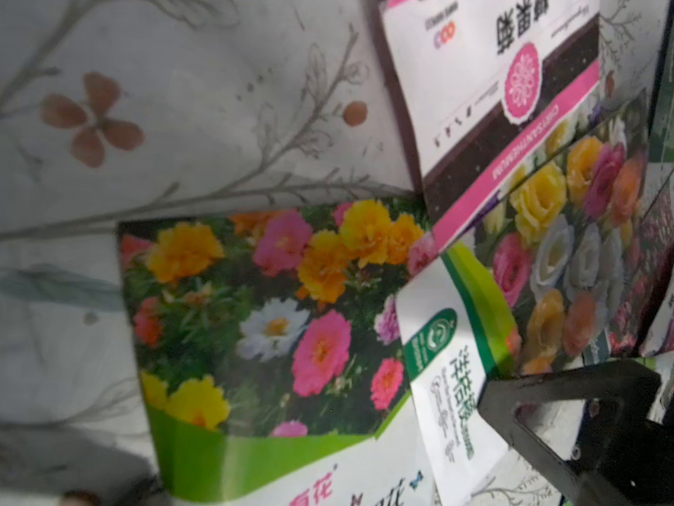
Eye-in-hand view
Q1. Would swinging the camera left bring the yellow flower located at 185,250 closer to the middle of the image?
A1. yes

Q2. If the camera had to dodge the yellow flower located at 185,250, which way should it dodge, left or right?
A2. right

